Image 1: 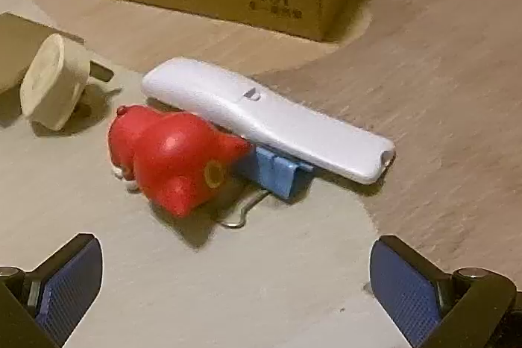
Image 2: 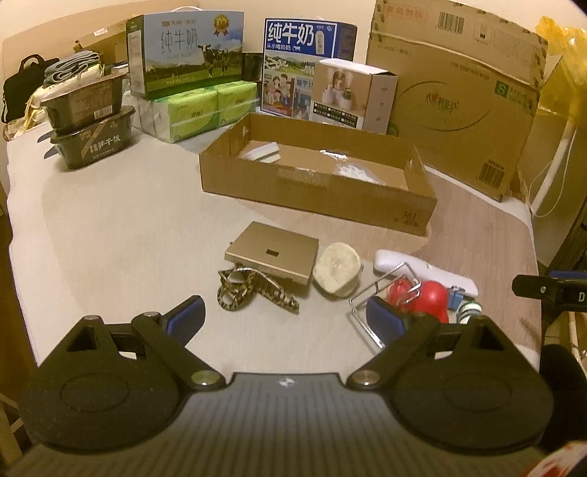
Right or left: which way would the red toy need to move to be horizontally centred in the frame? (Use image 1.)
right
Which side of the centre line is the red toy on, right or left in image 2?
right
